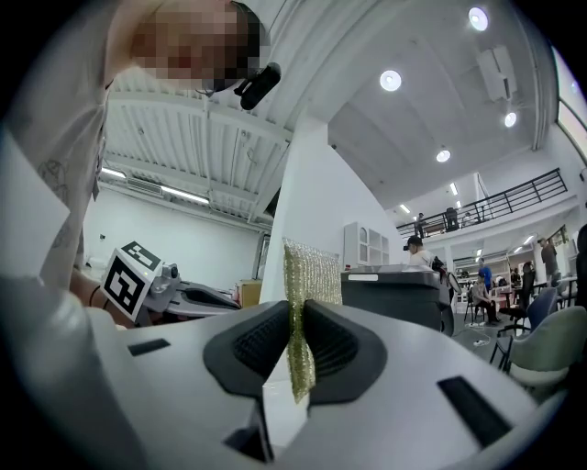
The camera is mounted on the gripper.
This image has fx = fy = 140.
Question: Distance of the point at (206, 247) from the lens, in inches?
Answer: 142.1in

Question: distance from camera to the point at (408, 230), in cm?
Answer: 463.8cm

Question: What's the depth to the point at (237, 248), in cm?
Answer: 397.4cm

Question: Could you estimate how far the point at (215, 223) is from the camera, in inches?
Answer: 152.2in

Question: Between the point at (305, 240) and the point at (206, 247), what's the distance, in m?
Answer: 3.944m

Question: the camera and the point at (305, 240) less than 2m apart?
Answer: Yes

